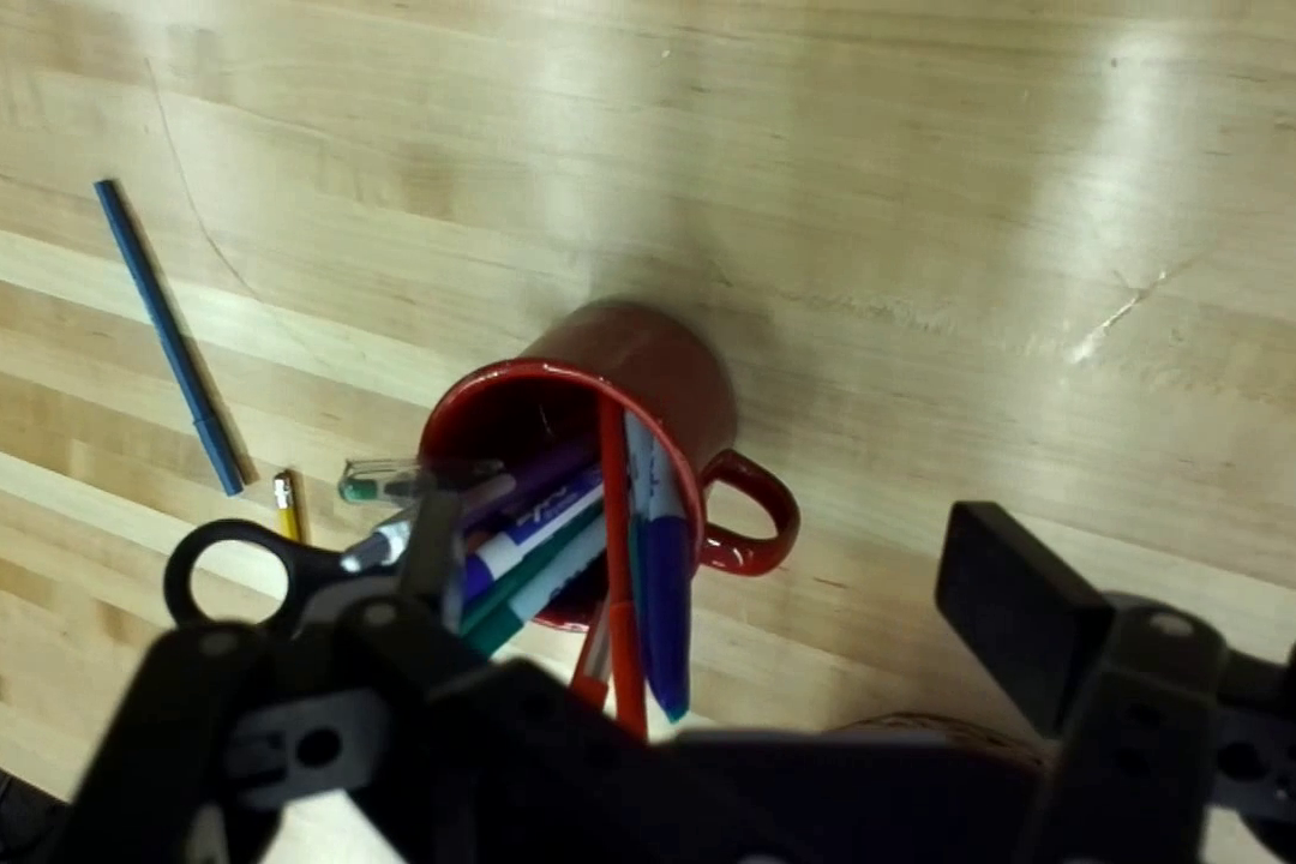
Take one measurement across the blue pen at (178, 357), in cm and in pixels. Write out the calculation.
Real size ~ 15.0 cm
Opposite edges: (101, 180), (237, 493)
Apparent size = sqrt((237 - 101)**2 + (493 - 180)**2) = 341 px
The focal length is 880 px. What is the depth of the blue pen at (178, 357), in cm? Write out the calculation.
Depth = focal length * real size / apparent size = 880 * 15.0 / 341 = 38.7 cm
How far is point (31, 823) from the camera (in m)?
2.45
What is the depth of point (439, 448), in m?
0.27
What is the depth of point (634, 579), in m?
0.25
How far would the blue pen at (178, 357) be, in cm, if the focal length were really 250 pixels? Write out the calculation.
Depth = focal length * real size / apparent size = 250 * 15.0 / 341 = 11.0 cm
